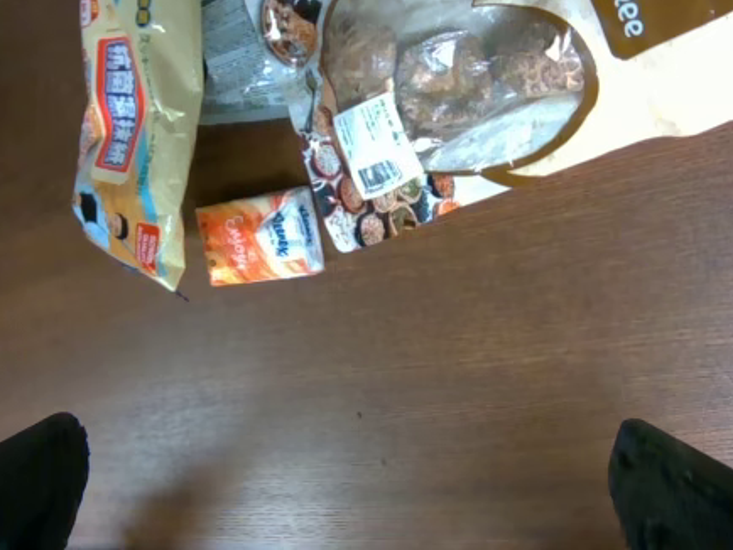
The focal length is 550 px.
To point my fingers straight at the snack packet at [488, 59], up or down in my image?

up

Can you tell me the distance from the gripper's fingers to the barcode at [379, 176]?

approximately 8.6 in

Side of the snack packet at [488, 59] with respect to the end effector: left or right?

right

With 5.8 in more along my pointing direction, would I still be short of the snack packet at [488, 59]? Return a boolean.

true

